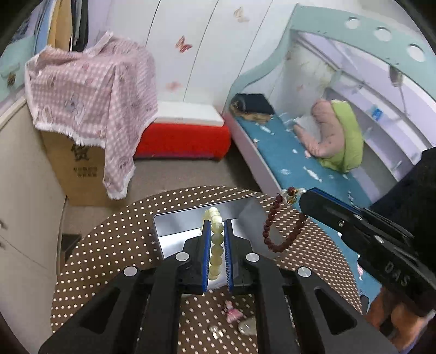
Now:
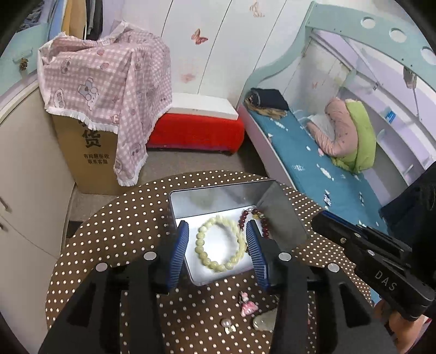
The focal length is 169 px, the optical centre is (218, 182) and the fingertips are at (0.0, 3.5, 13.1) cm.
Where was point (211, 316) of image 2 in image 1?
[199, 322]
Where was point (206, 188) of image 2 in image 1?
[185, 211]
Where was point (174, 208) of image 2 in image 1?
[157, 229]
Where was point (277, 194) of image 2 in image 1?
[255, 209]
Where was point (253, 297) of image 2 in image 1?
[237, 304]
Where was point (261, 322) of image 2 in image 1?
[246, 326]
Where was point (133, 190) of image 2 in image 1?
[121, 210]
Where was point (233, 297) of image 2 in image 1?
[218, 305]
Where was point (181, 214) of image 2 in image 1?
[166, 233]
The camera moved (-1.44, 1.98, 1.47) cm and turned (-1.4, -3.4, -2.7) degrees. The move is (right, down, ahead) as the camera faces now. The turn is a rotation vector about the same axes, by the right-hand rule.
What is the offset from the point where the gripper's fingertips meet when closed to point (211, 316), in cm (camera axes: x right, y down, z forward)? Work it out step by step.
Same point in image 1: (199, 322)
Lens distortion: too large to triangulate
Estimated depth ≈ 14.8 cm
Right of the camera ≈ -0.8 cm
Down from the camera ≈ 15.2 cm
Offset = (right, down, depth) - fingertips = (-0.8, 15.2, 14.8) - (0.0, 3.5, 13.1) = (-0.8, 11.7, 1.7) cm
Between the fingers? no
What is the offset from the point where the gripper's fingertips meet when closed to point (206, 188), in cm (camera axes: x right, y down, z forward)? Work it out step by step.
Same point in image 1: (185, 211)
Lens distortion: small
Without the rotation = (185, 211) rotated by (1.4, 3.4, 2.7) degrees = (194, 205)
Shift in y = 205 - 188 = 17 px
Pixels from centre = 205 - 182 = 23 px
Depth = (focal length * move down - pixels from centre * move ahead) / shift = (169 * 1.98 - 23 * 1.47) / 17 = (334.62 - 33.81) / 17 = 300.81 / 17 = 17.7 cm
Right of the camera = (x - centre x) * depth / focal length = (206 - 218) * 17.7 / 169 = -1.3 cm
Down from the camera = (y - centre y) * depth / focal length = (188 - 182) * 17.7 / 169 = 0.6 cm
Offset = (right, down, depth) - fingertips = (-1.3, 0.6, 17.7) - (0.0, 3.5, 13.1) = (-1.3, -2.9, 4.6) cm
Between the fingers? no
